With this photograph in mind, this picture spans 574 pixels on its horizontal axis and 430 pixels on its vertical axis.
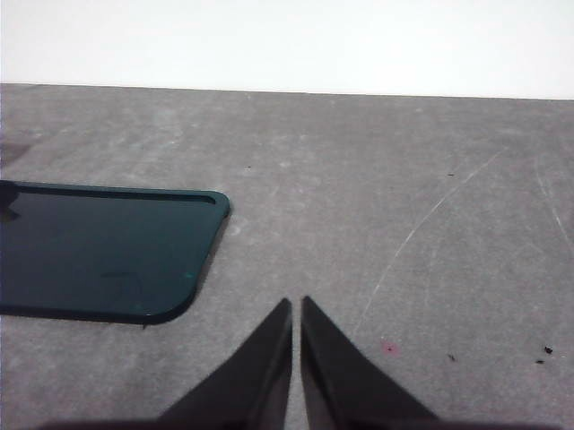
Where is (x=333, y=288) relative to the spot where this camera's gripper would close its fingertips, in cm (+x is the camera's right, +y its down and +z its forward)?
(2.8, 2.6, 17.7)

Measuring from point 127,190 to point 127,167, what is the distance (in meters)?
0.063

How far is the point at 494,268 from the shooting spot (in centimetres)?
32.3

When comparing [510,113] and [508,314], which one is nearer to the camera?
[508,314]

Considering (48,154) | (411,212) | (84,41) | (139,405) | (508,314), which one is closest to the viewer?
(139,405)

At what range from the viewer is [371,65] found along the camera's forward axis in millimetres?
660

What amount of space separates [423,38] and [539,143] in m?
0.241

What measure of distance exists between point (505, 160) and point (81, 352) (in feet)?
1.558

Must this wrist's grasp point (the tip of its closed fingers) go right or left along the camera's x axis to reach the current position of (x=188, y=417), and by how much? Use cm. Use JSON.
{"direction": "left", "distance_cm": 1.8}

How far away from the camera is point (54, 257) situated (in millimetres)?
324

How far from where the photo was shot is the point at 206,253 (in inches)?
12.78

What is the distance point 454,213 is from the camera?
0.389 meters

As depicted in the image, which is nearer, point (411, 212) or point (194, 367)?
point (194, 367)

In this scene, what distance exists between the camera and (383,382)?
76 mm

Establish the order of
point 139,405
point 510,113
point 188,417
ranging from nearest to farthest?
point 188,417 < point 139,405 < point 510,113

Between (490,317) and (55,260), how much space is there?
0.327 meters

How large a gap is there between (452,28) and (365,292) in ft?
1.671

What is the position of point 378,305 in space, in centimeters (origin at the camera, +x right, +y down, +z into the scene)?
(6.0, 6.5, 28.8)

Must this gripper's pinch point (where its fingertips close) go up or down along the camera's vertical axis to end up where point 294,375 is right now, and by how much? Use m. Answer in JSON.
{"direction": "down", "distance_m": 0.066}

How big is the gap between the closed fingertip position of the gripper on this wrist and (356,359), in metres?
0.040

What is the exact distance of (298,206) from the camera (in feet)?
1.306

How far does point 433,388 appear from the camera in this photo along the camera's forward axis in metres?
0.234

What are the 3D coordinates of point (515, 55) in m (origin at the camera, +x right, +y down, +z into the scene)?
(0.347, -0.248, 0.637)

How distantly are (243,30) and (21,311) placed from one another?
52.7cm

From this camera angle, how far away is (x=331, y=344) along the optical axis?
9.1 cm

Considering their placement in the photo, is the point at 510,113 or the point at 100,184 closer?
the point at 100,184

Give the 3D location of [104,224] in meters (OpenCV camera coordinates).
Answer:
(-0.169, 0.009, 0.362)
